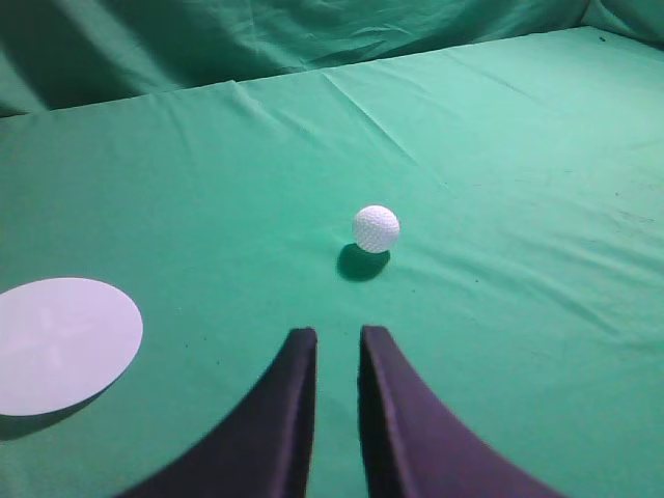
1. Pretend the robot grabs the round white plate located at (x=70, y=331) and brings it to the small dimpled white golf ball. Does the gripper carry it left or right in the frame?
right
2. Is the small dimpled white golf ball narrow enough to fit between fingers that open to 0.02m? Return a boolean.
false
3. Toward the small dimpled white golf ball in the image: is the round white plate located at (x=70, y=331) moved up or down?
up
